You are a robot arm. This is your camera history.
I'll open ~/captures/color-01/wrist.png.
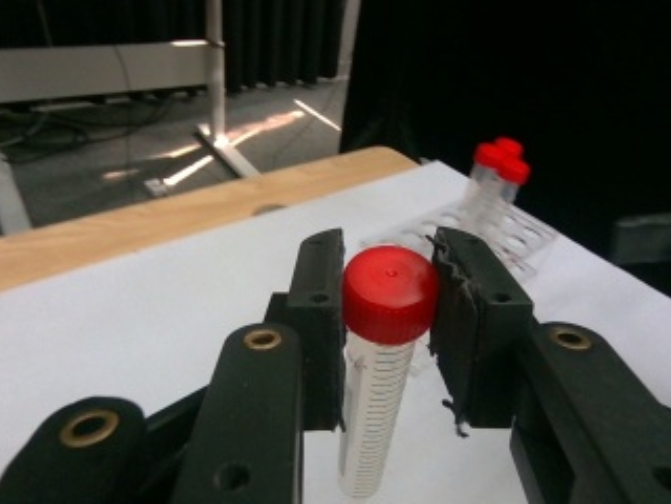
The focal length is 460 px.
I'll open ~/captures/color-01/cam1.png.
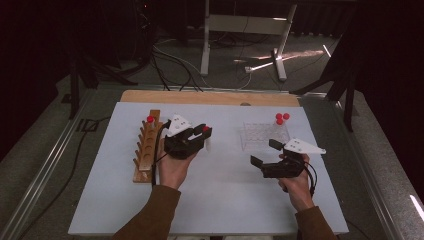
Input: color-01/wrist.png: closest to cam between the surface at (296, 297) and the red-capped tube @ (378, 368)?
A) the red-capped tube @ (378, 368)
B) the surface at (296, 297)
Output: B
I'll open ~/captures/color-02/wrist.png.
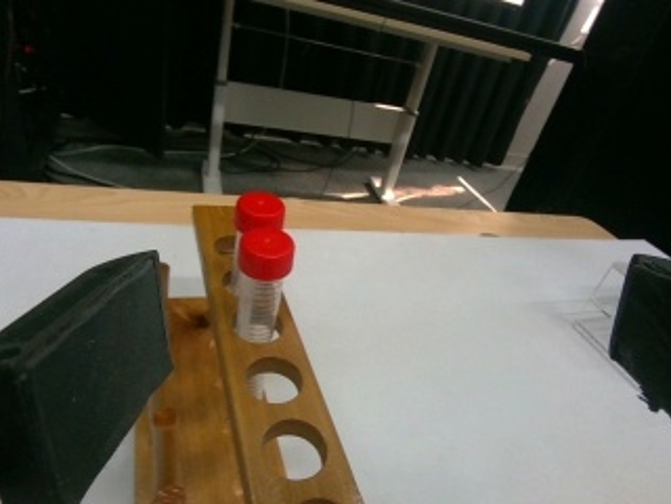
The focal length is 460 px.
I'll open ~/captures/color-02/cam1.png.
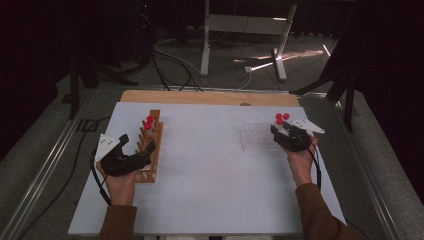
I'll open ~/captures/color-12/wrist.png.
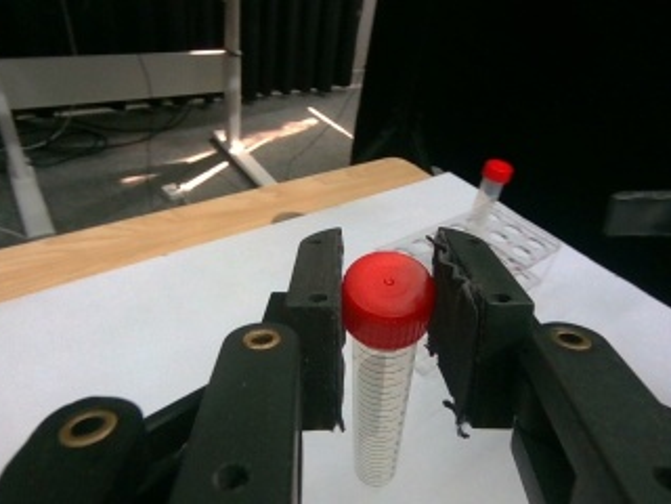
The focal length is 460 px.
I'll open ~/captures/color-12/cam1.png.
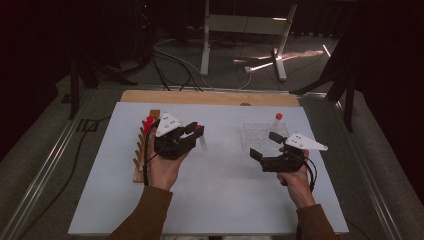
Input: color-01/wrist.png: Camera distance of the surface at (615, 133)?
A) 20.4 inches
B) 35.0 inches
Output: B
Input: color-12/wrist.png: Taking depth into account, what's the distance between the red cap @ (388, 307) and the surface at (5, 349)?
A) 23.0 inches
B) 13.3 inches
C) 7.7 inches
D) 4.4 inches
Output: B
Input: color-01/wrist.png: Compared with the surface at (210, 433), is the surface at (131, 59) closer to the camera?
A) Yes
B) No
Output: B
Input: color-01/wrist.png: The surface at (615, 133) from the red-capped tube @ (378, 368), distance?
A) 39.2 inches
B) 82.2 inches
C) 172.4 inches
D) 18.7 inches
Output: A
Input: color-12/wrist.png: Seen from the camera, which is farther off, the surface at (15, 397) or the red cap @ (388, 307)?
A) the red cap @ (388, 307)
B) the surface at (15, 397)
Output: B
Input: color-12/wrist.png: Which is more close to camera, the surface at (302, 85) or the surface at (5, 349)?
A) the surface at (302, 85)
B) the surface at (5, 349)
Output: B
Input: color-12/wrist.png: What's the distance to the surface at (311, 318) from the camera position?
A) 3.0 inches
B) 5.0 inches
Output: A
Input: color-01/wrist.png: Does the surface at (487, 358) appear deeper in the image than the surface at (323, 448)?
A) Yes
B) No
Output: B
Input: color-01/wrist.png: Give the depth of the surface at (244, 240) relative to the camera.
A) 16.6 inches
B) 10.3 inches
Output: A
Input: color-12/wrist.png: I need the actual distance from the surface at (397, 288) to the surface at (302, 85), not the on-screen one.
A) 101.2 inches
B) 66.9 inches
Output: A
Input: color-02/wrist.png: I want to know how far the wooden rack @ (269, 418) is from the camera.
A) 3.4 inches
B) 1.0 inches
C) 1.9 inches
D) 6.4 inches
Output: D
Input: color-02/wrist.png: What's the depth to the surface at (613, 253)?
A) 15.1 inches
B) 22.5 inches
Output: B
